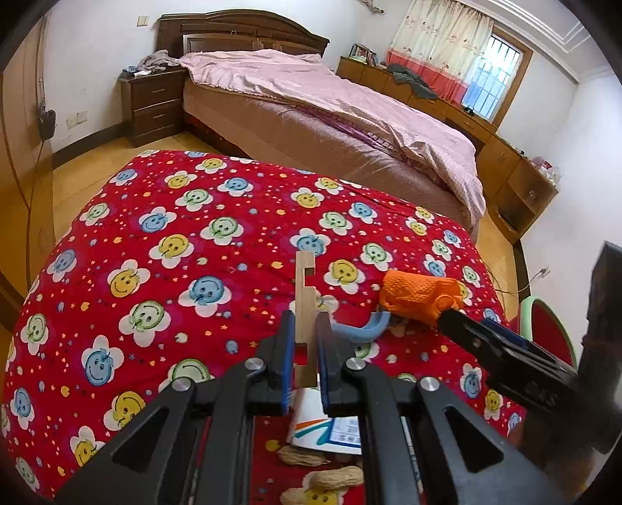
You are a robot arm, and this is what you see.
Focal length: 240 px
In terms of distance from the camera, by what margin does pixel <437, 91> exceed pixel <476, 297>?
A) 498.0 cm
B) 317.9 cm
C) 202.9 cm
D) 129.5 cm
C)
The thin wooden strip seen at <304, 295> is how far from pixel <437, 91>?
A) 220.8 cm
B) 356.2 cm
B)
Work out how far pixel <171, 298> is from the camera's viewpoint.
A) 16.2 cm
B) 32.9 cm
A)
